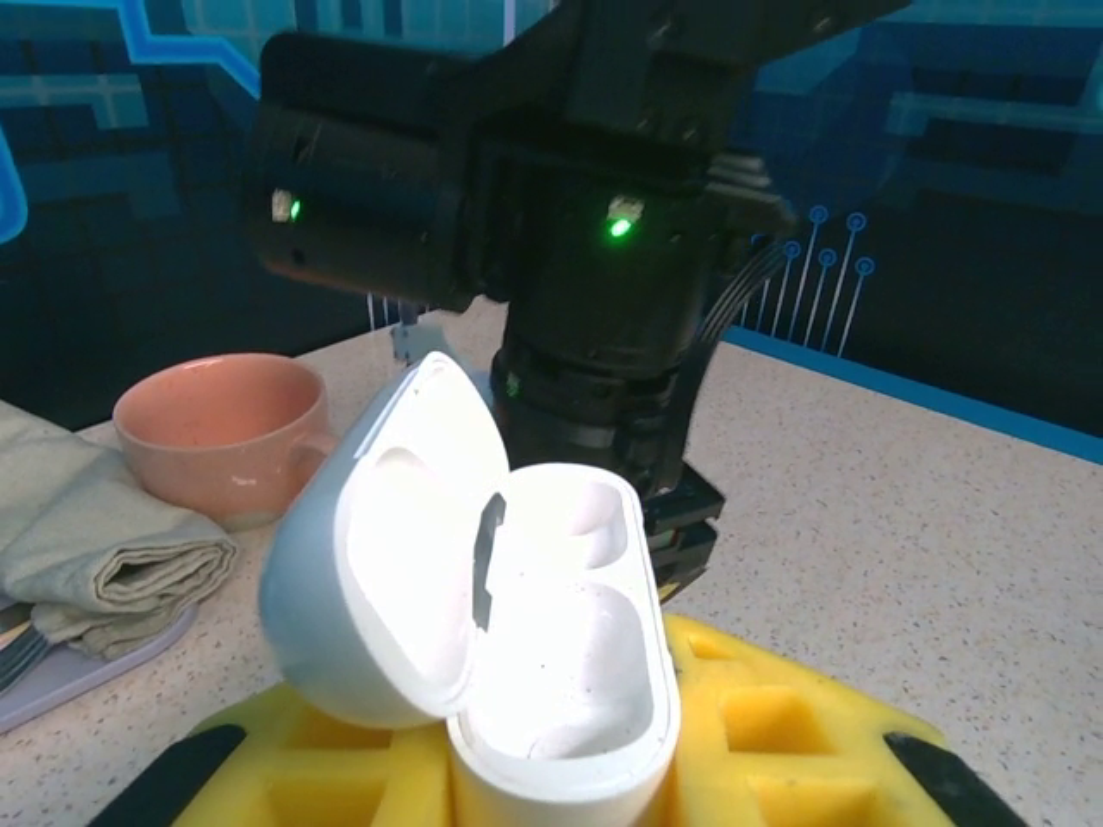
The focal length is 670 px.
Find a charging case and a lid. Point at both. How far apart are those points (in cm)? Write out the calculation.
Charging case: pixel (442, 584), depth ~ 6.4 cm
Lid: pixel (423, 507), depth ~ 6.8 cm
Gap in the image plane ~ 0.7 cm
Depth gap = 6.8 - 6.4 = 0.4 cm
Total distance = sqrt(gap in the image plane**2 + depth gap**2) = sqrt(0.7**2 + 0.4**2) = 0.8 cm
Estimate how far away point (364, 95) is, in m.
0.159
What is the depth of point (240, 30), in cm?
50.3
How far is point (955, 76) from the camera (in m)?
0.546
